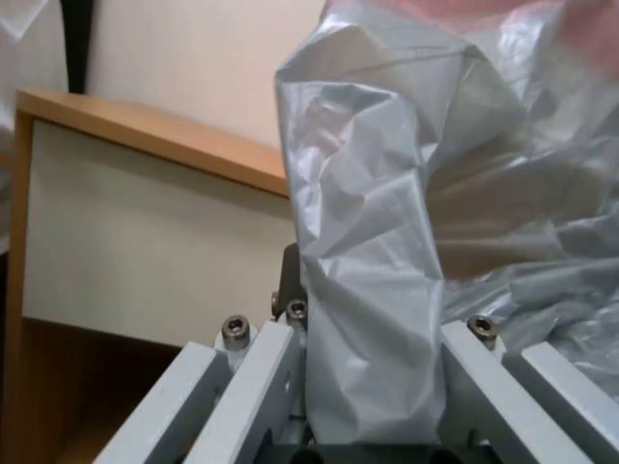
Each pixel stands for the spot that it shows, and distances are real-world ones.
What's the length of the vector from point (155, 176) to point (121, 220)? A rough figure will do. 47 mm.
What's the straight distance from point (95, 361) over to point (280, 200)? A rough figure will do. 426 mm.
Not the pixel distance, the real one: how far is point (47, 226) from point (84, 197)? A rough figure will do. 41 mm.
What distance separates point (95, 361) from the camera? A rough figure will do. 521 mm.
Less than 600 mm from the camera: is that where point (121, 220) is? True or false? True.
I'd like the distance from the camera to point (152, 299). A rough figure will do. 325 mm.
Estimate depth: point (84, 197). A rough figure will do. 295 mm.
Find the distance between point (155, 176) and the camera. A rough figure will do. 300 mm.
